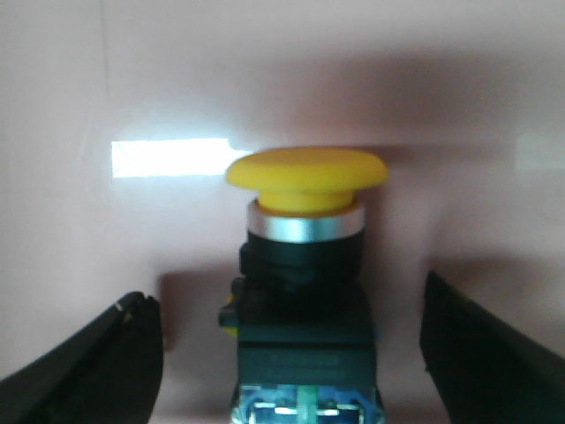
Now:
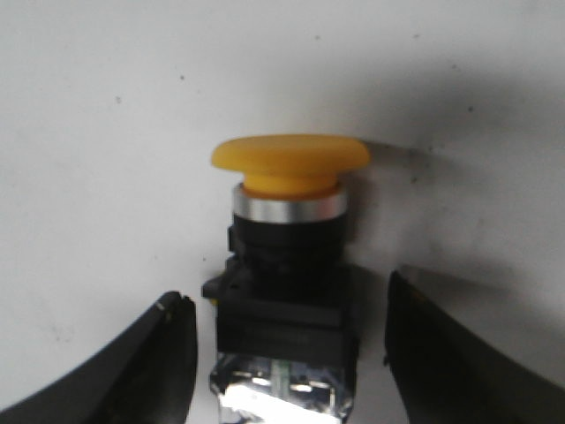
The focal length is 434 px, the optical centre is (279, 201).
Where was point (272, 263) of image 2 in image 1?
moved
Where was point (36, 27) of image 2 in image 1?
out of view
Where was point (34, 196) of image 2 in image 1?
out of view
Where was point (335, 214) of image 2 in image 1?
moved
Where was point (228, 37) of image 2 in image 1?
out of view
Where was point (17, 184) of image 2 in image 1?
out of view
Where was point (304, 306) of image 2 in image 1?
moved
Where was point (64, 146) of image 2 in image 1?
out of view
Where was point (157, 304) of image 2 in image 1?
on the gripper
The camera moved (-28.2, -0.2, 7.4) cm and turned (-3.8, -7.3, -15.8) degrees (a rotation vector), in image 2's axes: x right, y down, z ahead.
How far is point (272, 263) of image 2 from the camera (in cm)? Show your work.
Match in image 1: it moved, so can't triangulate
Depth ≈ 10.0 cm
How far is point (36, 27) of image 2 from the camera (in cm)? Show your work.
Match in image 1: out of view, so can't triangulate
Depth ≈ 13.4 cm
